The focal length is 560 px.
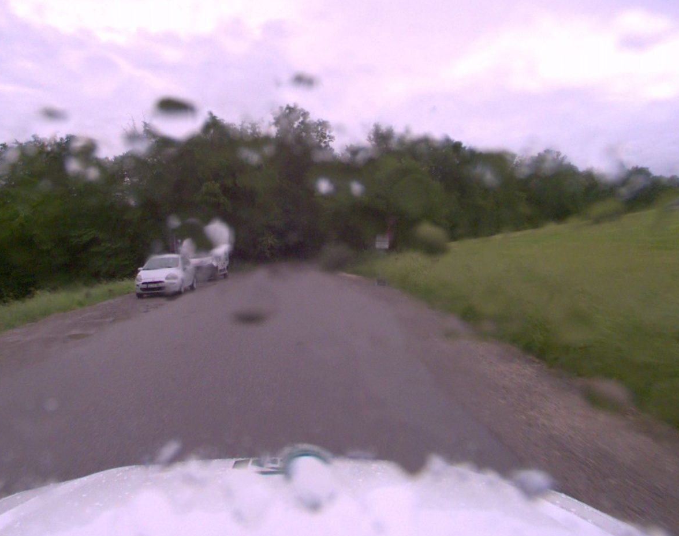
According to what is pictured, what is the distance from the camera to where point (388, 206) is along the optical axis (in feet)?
129

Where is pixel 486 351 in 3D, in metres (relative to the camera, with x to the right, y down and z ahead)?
(2.18, 1.26, 9.01)

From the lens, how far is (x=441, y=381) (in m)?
6.49

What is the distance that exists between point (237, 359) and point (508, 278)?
7085 millimetres

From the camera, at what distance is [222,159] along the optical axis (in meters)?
44.8

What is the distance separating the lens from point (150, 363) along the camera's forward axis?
7032mm

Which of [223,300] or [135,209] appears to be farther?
[135,209]

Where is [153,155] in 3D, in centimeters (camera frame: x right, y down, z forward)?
(-1689, -1003, 4840)

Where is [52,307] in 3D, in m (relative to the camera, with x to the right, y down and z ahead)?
(-8.33, 1.12, 15.33)

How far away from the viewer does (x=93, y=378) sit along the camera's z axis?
630cm

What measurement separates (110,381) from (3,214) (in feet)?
149

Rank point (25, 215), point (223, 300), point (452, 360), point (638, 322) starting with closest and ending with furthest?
point (638, 322) → point (452, 360) → point (223, 300) → point (25, 215)

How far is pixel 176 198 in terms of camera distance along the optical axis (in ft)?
150

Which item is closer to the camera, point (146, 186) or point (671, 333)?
point (671, 333)

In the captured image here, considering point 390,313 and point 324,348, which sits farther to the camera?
point 390,313

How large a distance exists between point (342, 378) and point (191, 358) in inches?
86.2

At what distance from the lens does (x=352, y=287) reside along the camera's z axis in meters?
21.2

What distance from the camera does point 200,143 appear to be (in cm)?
4602

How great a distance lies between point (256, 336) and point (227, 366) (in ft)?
8.12

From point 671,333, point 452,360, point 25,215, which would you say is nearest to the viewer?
point 671,333

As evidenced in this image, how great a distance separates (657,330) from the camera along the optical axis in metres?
7.31

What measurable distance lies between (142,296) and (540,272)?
507 inches

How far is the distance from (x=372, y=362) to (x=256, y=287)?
1391cm
